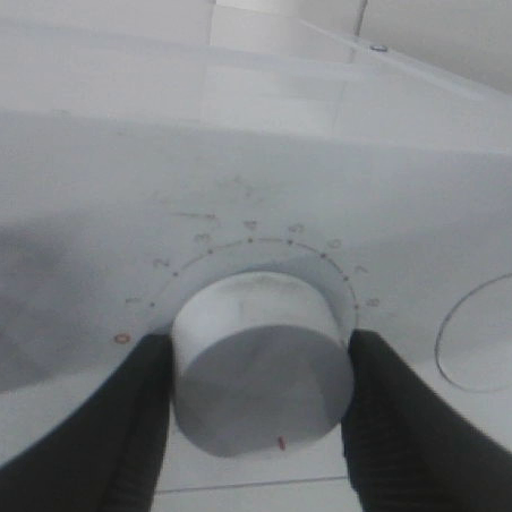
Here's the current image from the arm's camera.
gripper tip distance to the round button near 502,332:
5.9 centimeters
